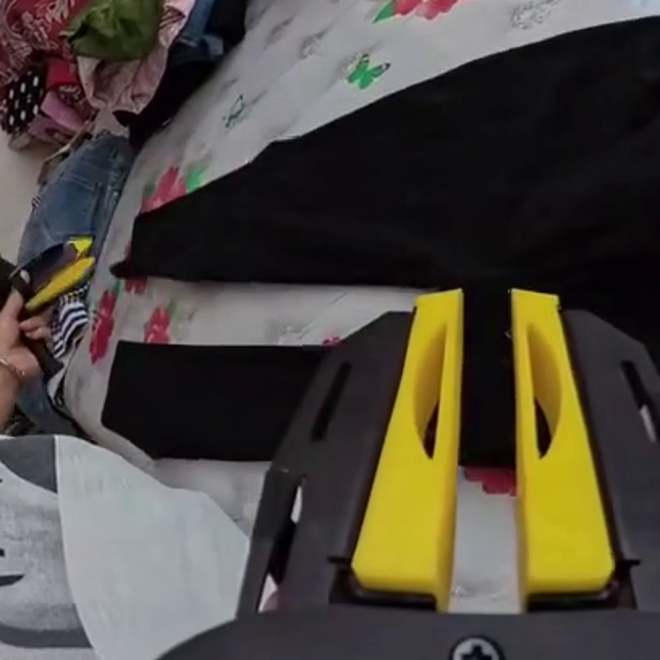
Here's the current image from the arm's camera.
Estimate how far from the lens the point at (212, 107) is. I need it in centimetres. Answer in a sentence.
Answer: The camera sees the point at (212, 107) at a depth of 73.8 centimetres.
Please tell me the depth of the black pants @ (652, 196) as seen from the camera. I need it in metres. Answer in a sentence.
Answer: Measured from the camera, the black pants @ (652, 196) is 0.209 metres away.
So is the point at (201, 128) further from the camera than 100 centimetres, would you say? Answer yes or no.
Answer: No
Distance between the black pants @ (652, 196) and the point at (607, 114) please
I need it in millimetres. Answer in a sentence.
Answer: A straight line from the black pants @ (652, 196) to the point at (607, 114) would be 77 millimetres long.
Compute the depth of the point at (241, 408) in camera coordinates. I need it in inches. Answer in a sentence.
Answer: The point at (241, 408) sits 18.4 inches from the camera.
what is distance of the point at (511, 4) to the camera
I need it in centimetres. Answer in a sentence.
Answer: The range from the camera to the point at (511, 4) is 33.7 centimetres.
